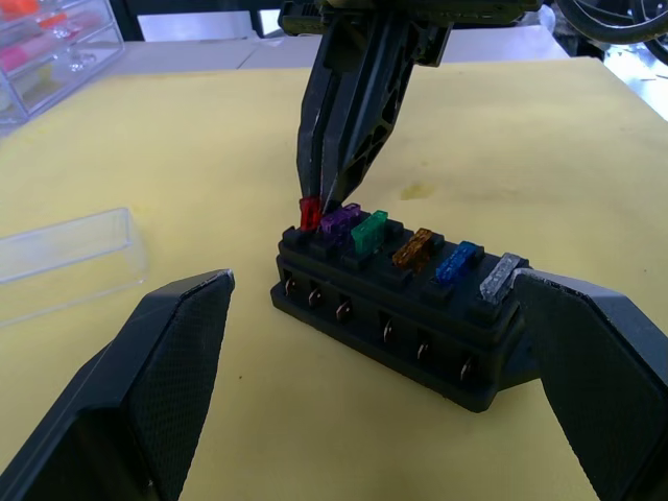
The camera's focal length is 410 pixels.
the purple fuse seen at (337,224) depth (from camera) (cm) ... 16
